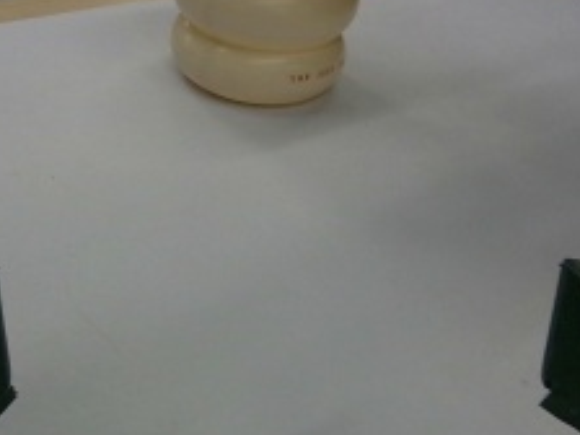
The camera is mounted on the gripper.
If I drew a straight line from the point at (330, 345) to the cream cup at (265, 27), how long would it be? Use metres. 0.167 metres
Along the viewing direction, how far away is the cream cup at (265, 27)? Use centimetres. 28.8 centimetres
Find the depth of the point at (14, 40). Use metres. 0.342 metres
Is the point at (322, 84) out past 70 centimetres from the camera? no
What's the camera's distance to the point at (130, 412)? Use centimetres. 17.1 centimetres
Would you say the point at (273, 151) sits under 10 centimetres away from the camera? no
